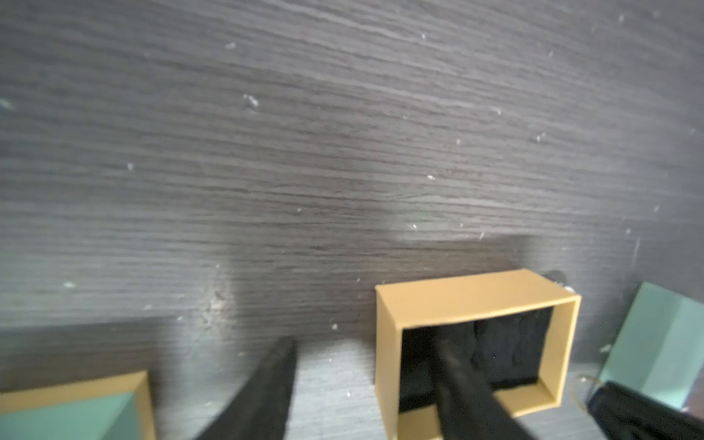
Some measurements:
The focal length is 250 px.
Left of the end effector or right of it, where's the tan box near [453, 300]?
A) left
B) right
B)
